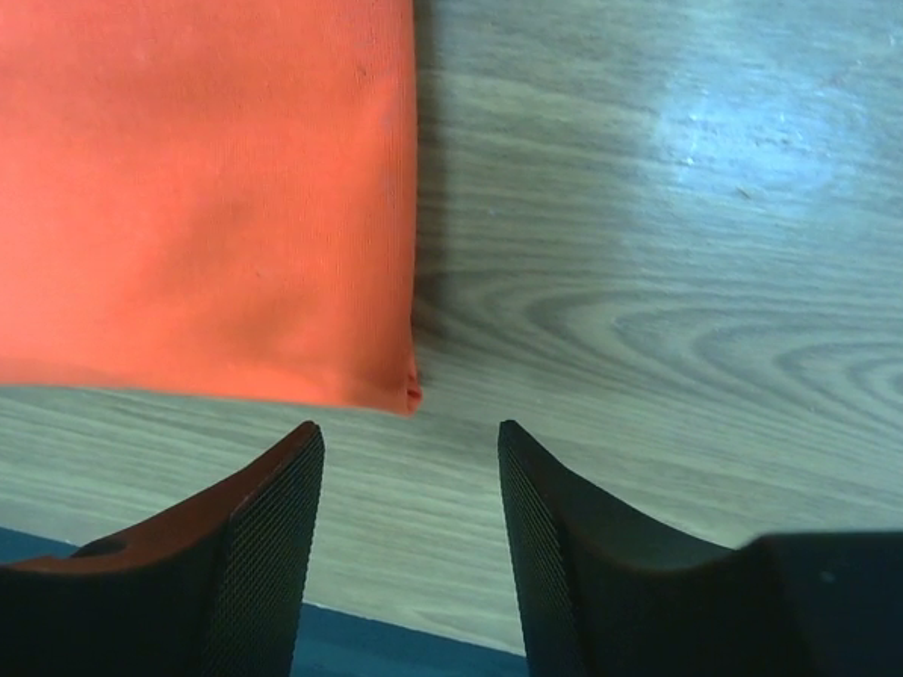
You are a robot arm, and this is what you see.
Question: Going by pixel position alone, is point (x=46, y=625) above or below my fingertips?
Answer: below

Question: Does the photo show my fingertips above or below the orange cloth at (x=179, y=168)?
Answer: below

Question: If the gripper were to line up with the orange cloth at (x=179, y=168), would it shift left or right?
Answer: left

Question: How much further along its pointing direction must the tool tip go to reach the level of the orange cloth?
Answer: 35 mm

